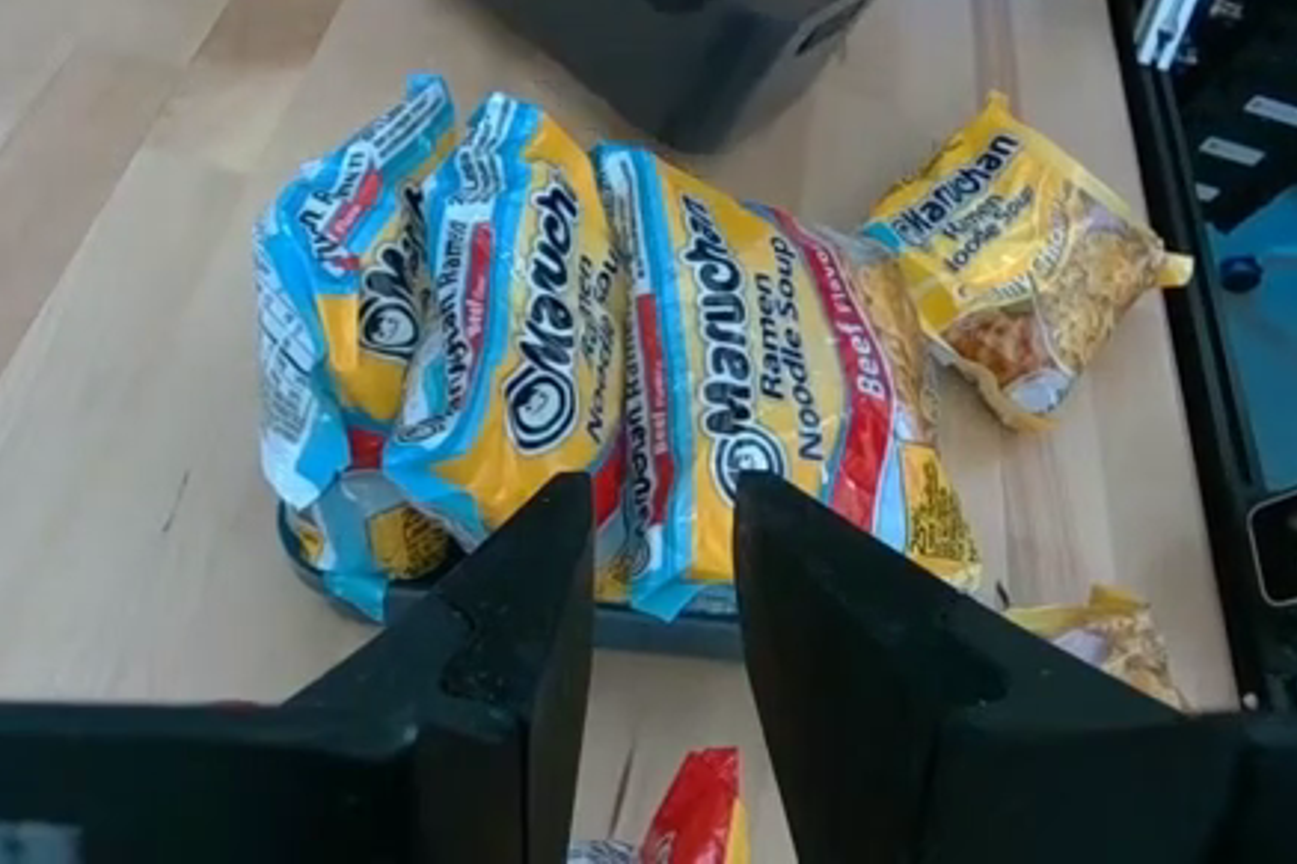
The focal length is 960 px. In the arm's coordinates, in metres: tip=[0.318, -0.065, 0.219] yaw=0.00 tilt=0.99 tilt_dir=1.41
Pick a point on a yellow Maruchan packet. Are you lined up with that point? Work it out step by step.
Yellow Maruchan packet: pixel (1031, 253)
Going straight down, the gripper lands at: (431, 829)
Error right in the image ≈ 0.231 m
Error up in the image ≈ 0.222 m
Image right, in the arm's axes = (cos(yaw), sin(yaw)) = (cos(0.00), sin(0.00)) = (1.000, 0.000)
Image up, in the arm's axes = (-sin(yaw), cos(yaw)) = (0.000, 1.000)
Move = error right × image right + error up × image up = 0.231 × (1.000, 0.000) + 0.222 × (0.000, 1.000) = (0.231, 0.222) m
New position = tip + move = (0.318, -0.065) + (0.231, 0.222) = (0.549, 0.157) m
Length of the move = √(0.231² + 0.222²) = 0.320 m
Lined up (within 0.02 m)? 0.320 ≥ 0.02, so no
